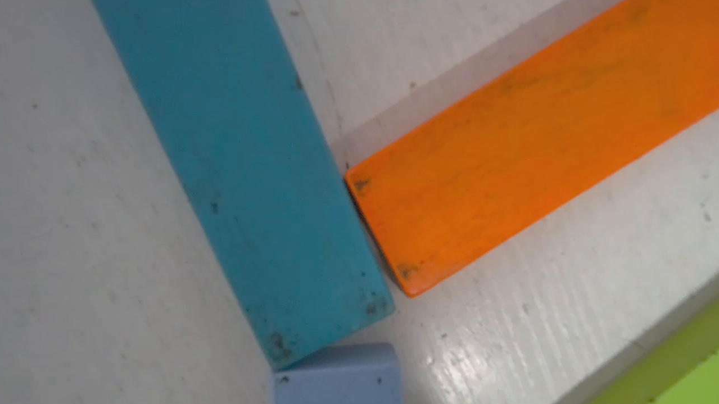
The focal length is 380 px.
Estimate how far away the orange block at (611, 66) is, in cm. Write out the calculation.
Real size ≈ 2.8 cm
Edge pixels: (584, 26), (661, 142)
Apparent size = √((661 - 584)² + (142 - 26)²) = 139 px
Distance = focal length × real size / apparent size = 380 × 2.8 / 139 = 7.7 cm
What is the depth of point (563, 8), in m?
0.084
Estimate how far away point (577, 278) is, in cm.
9.2
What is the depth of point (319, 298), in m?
0.077
